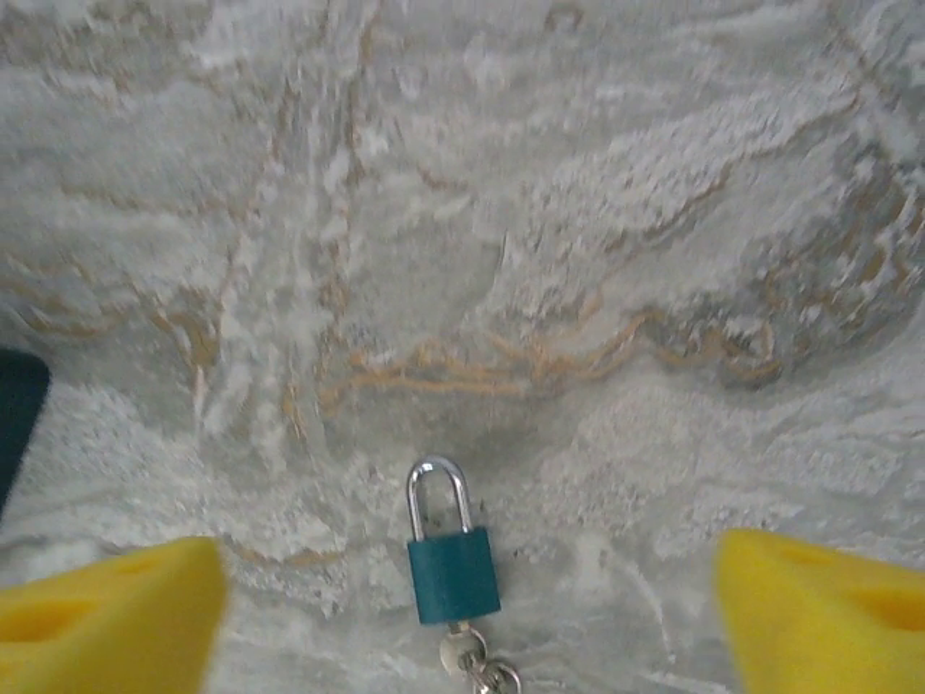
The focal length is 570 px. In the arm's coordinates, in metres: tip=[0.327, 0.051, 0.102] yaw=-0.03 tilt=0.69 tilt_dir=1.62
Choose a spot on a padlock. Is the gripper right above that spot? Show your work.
Padlock: pixel (454, 577)
Going straight down, the gripper lands at: (487, 524)
Error right in the picture ≈ -0.010 m
Error up in the picture ≈ -0.014 m
Picture right, in the arm's axes = (cos(yaw), sin(yaw)) = (cos(-0.03), sin(-0.03)) = (1.000, -0.030)
Picture up, in the arm's axes = (-sin(yaw), cos(yaw)) = (0.030, 1.000)
Move = error right × picture right + error up × picture up = -0.010 × (1.000, -0.030) + (-0.014) × (0.030, 1.000) = (-0.010, -0.014) m
New position = tip + move = (0.327, 0.051) + (-0.010, -0.014) = (0.317, 0.037) m
Distance to move = √((-0.010)² + (-0.014)²) = 0.017 m
Lined up (within 0.02 m)? 0.017 < 0.02, so yes
